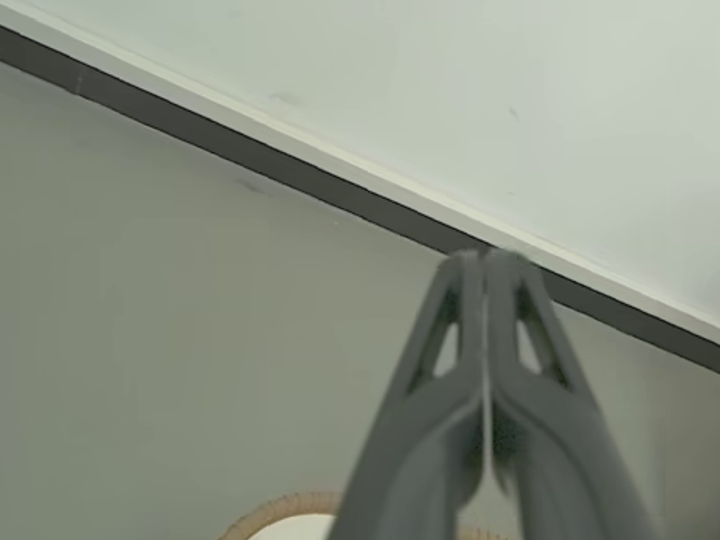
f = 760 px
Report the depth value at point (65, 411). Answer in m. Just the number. 0.576
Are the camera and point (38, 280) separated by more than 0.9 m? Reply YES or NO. NO.
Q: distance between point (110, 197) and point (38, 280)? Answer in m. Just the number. 0.113
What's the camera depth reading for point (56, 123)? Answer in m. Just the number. 0.744
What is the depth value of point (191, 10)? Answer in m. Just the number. 0.697
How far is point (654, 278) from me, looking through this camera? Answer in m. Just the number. 0.825
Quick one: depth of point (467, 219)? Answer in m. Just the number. 0.802
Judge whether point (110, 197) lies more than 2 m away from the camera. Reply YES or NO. NO.
